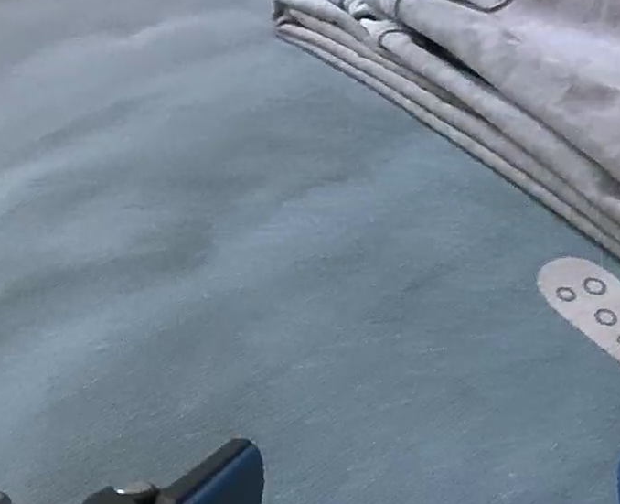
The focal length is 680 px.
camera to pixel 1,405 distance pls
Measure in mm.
Its depth is about 188 millimeters.
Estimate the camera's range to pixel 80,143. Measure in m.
About 0.272 meters.
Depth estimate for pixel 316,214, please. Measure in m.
Roughly 0.253 meters from the viewpoint.
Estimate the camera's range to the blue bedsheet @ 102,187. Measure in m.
Around 0.254 meters.
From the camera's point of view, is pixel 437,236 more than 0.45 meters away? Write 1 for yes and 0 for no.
0
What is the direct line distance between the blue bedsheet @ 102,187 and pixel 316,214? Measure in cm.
I'd say 8.3 centimeters.
